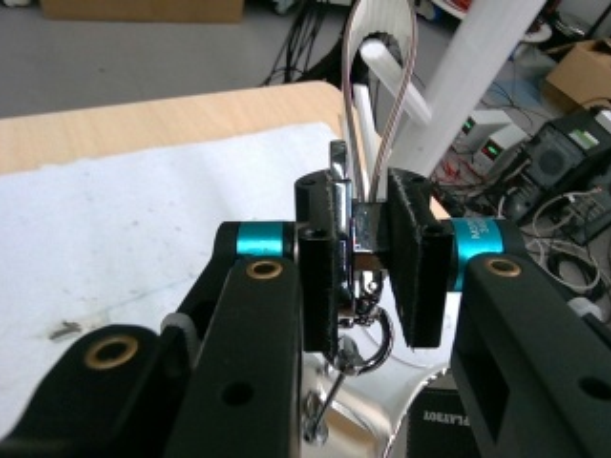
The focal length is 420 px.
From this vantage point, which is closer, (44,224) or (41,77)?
(44,224)

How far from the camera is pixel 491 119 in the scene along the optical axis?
5.217 feet

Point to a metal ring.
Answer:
(365, 348)

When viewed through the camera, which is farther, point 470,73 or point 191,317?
point 470,73

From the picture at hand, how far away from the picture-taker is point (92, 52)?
1.52 m

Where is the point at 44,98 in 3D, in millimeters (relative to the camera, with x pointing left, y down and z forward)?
(806, -406, 1319)

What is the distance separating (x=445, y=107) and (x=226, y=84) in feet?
5.14

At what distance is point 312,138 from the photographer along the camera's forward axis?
0.44 m

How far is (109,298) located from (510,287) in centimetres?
27.1

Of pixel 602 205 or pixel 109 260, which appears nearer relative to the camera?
pixel 109 260

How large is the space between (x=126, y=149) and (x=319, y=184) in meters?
0.32

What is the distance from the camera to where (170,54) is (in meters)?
1.62

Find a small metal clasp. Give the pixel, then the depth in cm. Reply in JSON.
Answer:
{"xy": [356, 229], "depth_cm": 10.8}

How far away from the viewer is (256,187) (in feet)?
1.23

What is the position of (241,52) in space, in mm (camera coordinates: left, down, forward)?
(266, -743, 1755)

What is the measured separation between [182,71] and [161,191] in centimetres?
139.3

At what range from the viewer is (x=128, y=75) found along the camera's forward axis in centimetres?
148.8

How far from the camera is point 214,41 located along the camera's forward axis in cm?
175.8

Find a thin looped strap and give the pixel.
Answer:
[380, 86]

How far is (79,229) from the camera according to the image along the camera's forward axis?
30.7cm
